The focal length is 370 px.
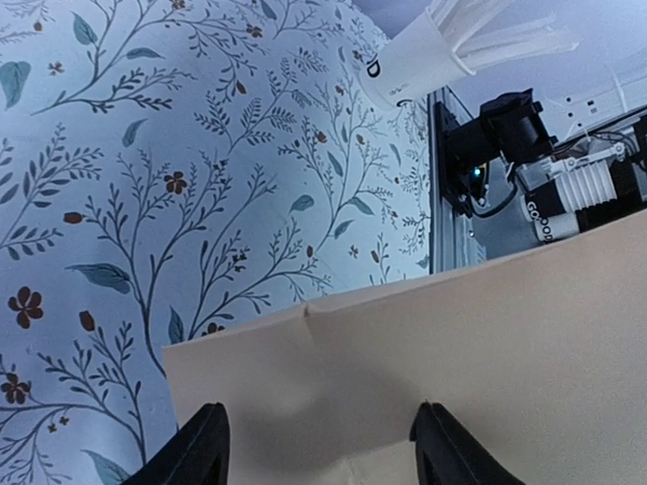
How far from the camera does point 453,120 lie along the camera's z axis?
540 millimetres

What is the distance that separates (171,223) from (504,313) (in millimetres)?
163

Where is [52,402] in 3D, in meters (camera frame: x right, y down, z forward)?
(-0.114, 0.068, 0.115)

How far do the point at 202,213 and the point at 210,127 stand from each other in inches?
2.45

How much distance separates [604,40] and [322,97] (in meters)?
0.562

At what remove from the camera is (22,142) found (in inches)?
5.27

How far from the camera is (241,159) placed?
23.1 centimetres

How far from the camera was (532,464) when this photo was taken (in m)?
0.079

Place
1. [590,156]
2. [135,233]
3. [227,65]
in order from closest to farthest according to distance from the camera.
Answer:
[135,233] → [227,65] → [590,156]

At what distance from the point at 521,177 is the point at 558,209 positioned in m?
0.180

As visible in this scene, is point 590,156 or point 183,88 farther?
point 590,156

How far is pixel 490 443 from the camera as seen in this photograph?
8.4 cm

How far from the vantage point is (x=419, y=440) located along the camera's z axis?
0.092 meters

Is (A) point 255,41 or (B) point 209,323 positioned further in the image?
(A) point 255,41

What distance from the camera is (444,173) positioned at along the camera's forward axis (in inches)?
17.16

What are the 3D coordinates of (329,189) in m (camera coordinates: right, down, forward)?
(0.005, -0.041, 0.284)

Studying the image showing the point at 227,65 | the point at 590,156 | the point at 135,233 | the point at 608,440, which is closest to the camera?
the point at 608,440

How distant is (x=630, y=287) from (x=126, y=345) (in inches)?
7.57

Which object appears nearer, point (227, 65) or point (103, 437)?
point (103, 437)

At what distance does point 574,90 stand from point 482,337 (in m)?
0.385

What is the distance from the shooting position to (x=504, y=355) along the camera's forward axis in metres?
0.088

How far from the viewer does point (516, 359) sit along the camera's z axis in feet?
0.284

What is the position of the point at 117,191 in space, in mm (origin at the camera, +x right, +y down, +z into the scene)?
(-105, -26, 167)
